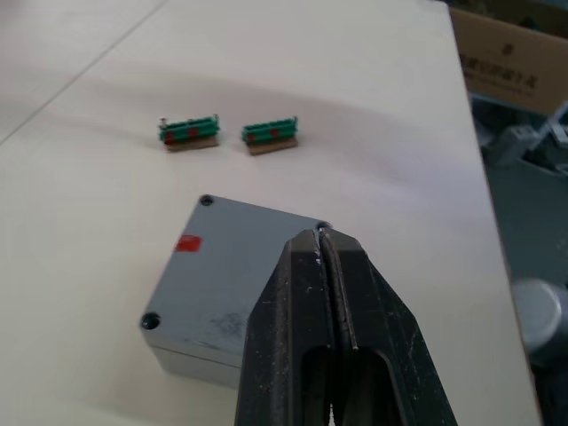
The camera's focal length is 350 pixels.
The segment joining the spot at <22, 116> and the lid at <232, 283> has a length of 0.255m.
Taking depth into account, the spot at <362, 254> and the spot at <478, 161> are 0.288m apart.
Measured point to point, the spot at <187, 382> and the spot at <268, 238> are 0.083m apart.
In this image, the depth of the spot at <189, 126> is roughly 0.273m.
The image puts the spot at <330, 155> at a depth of 0.292m.
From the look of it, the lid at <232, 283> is 0.152m from the camera.
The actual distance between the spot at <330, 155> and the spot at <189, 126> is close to 0.116m.
